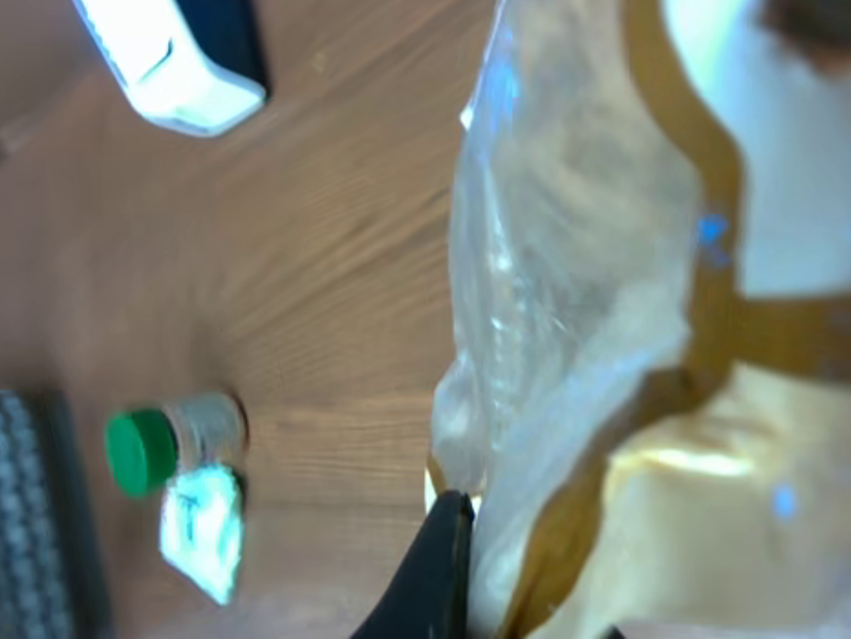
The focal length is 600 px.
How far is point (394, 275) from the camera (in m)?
0.39
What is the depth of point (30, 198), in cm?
71.0
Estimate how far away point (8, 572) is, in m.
0.64
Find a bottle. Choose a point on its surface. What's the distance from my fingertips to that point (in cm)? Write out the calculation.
Where the fingertips would meet: pixel (505, 525), depth ≈ 9.5 cm
Bottle: pixel (169, 438), depth ≈ 44.8 cm
Forward = object depth − fingertip depth = 44.8 − 9.5 = 35.3 cm
Right of the fingertips ≈ -25.7 cm
Down from the fingertips ≈ 6.5 cm
Distance = √(forward² + right² + down²) = √(35.3² + (-25.7)² + 6.5²) = 44.1 cm
